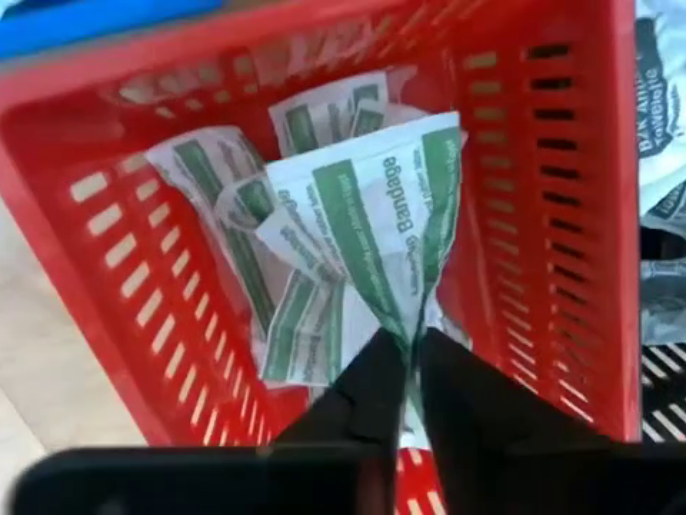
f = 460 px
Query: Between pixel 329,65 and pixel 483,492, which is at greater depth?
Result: Pixel 329,65.
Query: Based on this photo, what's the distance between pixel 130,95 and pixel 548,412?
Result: Around 8.6 cm.
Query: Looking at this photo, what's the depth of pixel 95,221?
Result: Around 9.1 cm.
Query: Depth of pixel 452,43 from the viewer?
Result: Around 12.4 cm.
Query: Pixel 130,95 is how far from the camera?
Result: Around 8.4 cm.
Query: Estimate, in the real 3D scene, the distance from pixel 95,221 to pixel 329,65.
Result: Around 6.3 cm.
